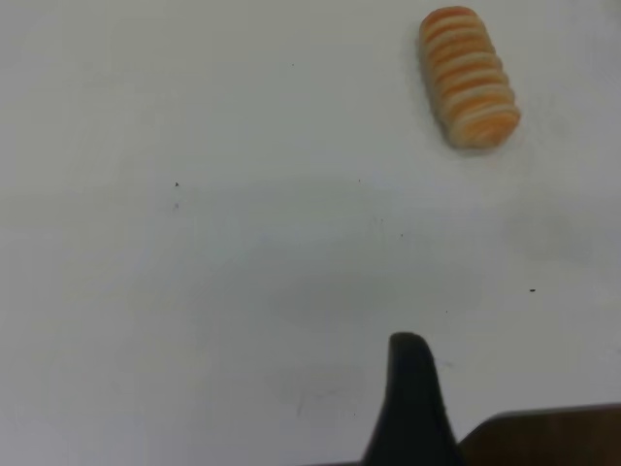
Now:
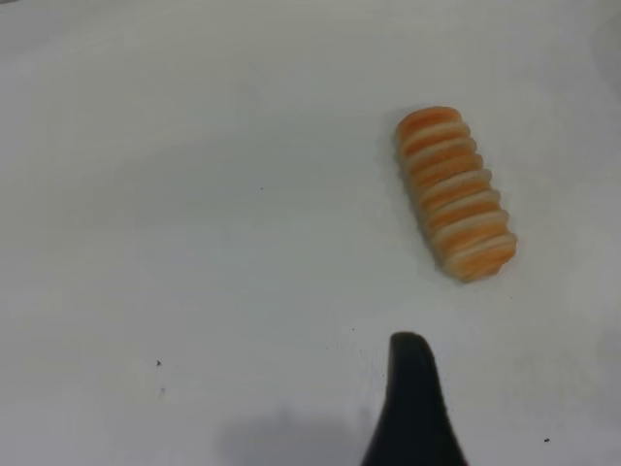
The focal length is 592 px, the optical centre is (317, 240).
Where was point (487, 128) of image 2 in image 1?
[502, 41]
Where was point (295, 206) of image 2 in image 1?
[320, 83]
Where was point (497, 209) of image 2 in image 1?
[503, 84]
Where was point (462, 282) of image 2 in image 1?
[467, 154]
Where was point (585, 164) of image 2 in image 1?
[590, 76]
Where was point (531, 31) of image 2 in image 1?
out of view
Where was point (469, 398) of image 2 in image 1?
[462, 248]
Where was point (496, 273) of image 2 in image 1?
[498, 143]
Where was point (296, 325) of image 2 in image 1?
[307, 174]
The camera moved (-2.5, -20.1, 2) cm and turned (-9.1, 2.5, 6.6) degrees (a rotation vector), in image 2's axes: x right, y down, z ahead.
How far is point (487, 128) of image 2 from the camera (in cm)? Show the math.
In image 1: (502, 41)
Lens distortion: small
Corrected for the turn = (502, 41) rotated by (9.1, -2.5, -6.6) degrees = (455, -87)
Disparity in y = -87 - 128 = -215 px
Pixels from centre = -87 - 240 = -327 px
Depth = (focal length * move down - pixels from centre * move ahead) / disparity = (592 * (-20.1) - (-327) * 2) / (-215) = (-11899.2 - (-654)) / (-215) = -11245.2 / (-215) = 52.3 cm
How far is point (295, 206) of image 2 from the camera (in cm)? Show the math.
In image 1: (320, 83)
Lens distortion: small
Corrected for the turn = (320, 83) rotated by (9.1, -2.5, -6.6) degrees = (269, -21)
Disparity in y = -21 - 206 = -227 px
Pixels from centre = -21 - 240 = -261 px
Depth = (focal length * move down - pixels from centre * move ahead) / disparity = (592 * (-20.1) - (-261) * 2) / (-227) = (-11899.2 - (-522)) / (-227) = -11377.2 / (-227) = 50.1 cm
